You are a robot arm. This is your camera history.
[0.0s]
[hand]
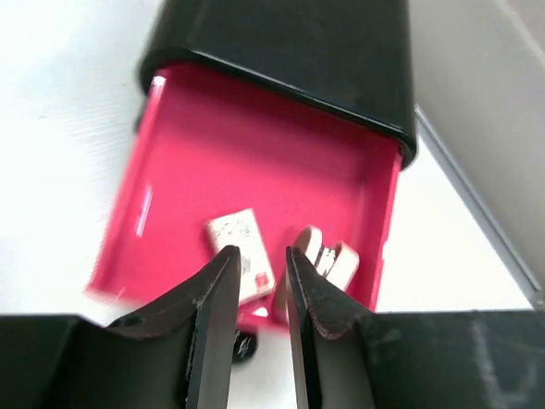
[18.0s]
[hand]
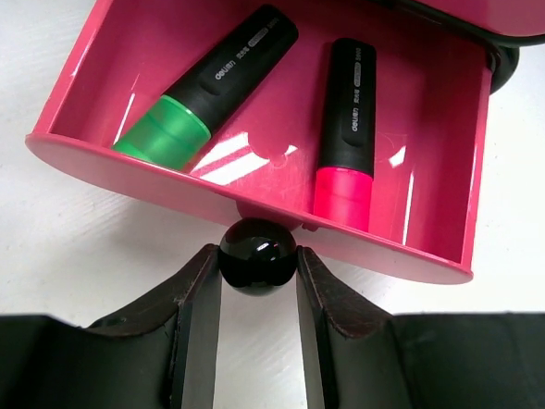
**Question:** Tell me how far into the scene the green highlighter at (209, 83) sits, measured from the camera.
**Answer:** The green highlighter at (209, 83) is at a depth of 144 mm.

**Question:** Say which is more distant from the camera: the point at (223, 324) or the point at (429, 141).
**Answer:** Comparing the point at (223, 324) with the point at (429, 141), the object at greater depth is the point at (223, 324).

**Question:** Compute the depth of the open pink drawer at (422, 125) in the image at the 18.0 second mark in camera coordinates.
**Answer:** The distance from the camera to the open pink drawer at (422, 125) in the image at the 18.0 second mark comes out to 179 mm.

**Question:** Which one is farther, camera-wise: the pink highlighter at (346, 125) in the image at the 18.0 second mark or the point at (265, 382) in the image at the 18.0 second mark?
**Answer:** Depth comparison of the pink highlighter at (346, 125) in the image at the 18.0 second mark and the point at (265, 382) in the image at the 18.0 second mark: the farther is the point at (265, 382) in the image at the 18.0 second mark.

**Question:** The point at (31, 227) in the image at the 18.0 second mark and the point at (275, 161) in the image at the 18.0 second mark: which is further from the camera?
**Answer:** Of the point at (31, 227) in the image at the 18.0 second mark and the point at (275, 161) in the image at the 18.0 second mark, the more remote from the camera is the point at (31, 227) in the image at the 18.0 second mark.

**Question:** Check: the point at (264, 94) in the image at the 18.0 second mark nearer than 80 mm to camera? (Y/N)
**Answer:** N

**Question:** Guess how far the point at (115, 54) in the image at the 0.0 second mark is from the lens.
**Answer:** From the look of it, the point at (115, 54) in the image at the 0.0 second mark is 399 mm from the camera.

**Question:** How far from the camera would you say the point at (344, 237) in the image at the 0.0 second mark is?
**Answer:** The range from the camera to the point at (344, 237) in the image at the 0.0 second mark is 266 mm.

